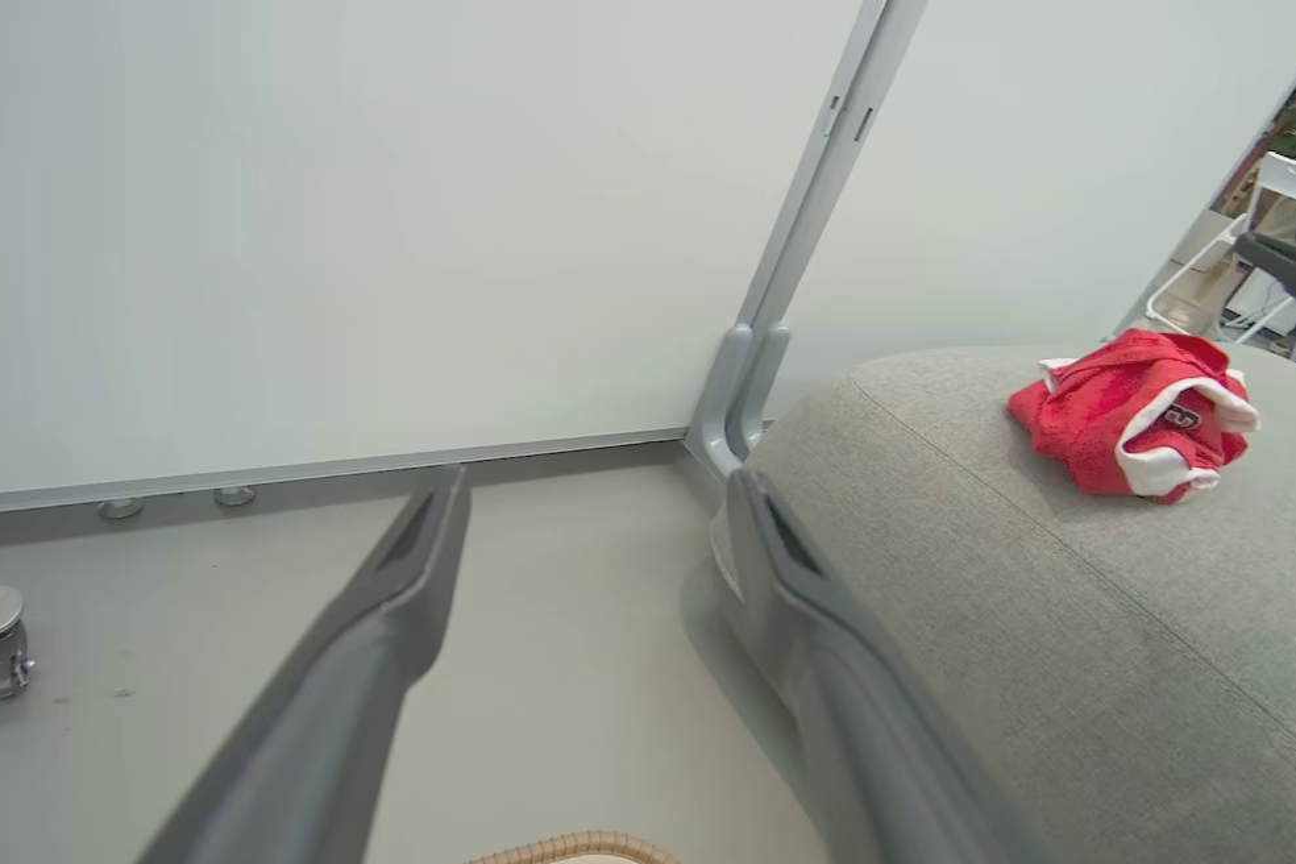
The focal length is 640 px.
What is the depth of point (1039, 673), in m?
0.376
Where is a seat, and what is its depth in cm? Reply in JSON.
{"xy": [1161, 649], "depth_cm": 34.3}
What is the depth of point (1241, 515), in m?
0.401
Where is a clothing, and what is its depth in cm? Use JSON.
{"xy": [1137, 410], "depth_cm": 36.2}
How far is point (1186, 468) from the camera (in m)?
0.375
